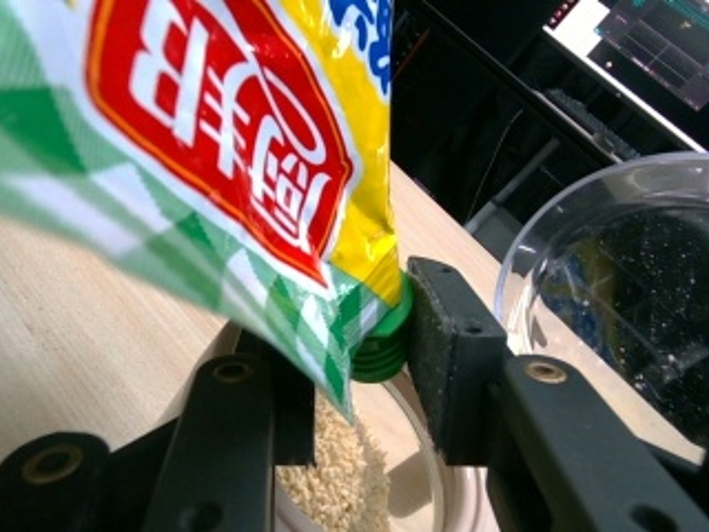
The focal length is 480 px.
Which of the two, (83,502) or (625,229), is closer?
(83,502)

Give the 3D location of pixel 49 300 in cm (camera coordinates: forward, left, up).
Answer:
(18.9, 12.6, -1.4)

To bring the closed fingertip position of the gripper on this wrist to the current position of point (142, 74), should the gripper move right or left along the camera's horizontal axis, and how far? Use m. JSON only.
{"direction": "left", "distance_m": 0.023}

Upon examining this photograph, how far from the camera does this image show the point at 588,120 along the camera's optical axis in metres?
1.540

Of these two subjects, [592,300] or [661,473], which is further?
[592,300]

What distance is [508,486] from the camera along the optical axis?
0.074 m

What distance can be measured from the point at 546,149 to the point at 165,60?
5.854 feet

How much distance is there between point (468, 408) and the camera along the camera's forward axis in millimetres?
81

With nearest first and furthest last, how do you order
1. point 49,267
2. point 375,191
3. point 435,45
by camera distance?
point 375,191, point 49,267, point 435,45

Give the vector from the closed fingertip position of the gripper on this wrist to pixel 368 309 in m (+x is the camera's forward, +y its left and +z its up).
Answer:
(-0.024, -0.002, -0.001)

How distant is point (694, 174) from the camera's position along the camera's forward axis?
13.0 centimetres

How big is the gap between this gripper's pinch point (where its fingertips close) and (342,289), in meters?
0.032

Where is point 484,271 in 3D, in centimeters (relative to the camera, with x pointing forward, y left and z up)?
(50.3, -13.1, -0.6)

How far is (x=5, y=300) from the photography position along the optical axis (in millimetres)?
178

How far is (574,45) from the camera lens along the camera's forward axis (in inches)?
62.36

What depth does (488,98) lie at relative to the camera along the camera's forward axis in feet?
6.108

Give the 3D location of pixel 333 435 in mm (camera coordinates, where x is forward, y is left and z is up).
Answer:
(136, 6, -48)

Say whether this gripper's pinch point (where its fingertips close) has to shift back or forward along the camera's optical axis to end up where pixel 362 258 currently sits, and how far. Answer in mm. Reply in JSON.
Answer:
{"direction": "back", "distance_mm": 30}

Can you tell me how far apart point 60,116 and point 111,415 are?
0.521 feet

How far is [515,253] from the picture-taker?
15.0cm

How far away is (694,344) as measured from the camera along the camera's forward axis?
5.31 inches

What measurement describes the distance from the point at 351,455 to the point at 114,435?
0.092 meters

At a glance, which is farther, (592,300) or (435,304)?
(592,300)

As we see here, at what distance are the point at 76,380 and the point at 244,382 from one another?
0.140 metres

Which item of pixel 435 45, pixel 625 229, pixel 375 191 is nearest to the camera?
pixel 375 191

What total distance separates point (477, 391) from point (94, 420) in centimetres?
14.8

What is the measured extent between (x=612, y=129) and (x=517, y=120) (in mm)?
334
